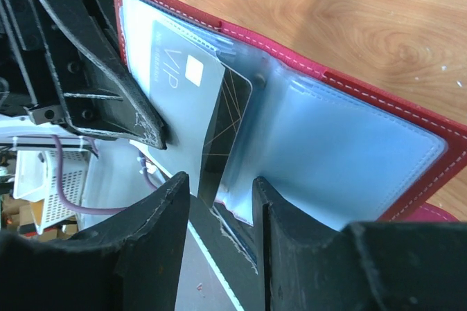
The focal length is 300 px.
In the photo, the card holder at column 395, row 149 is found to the right of the gripper.
